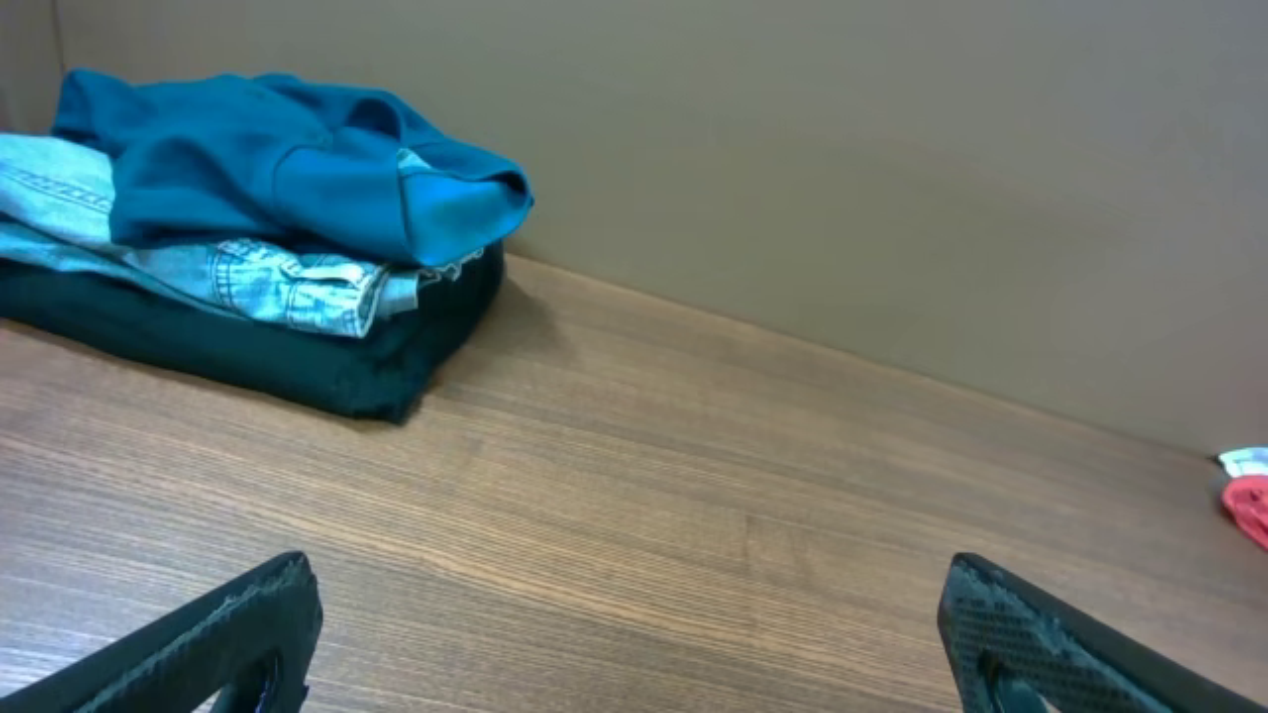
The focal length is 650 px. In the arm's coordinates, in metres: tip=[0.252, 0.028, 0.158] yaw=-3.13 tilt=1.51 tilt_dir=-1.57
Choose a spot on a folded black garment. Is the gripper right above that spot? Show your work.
Folded black garment: pixel (298, 347)
Spot straight below the gripper: below the picture
Error right in the picture ≈ -0.156 m
Error up in the picture ≈ 0.251 m
Picture right, in the arm's axes = (cos(yaw), sin(yaw)) = (cos(-3.13), sin(-3.13)) = (-1.000, -0.012)
Picture up, in the arm's axes = (-sin(yaw), cos(yaw)) = (0.012, -1.000)
Move = error right * picture right + error up * picture up = -0.156 * (-1.000, -0.012) + 0.251 * (0.012, -1.000) = (0.159, -0.249) m
Target = tip + move = (0.252, 0.028) + (0.159, -0.249) = (0.411, -0.221) m
Length of the move = sqrt(0.159^2 + (-0.249)^2) = 0.295 m
Lined up (within 0.02 m)? 0.295 >= 0.02, so no
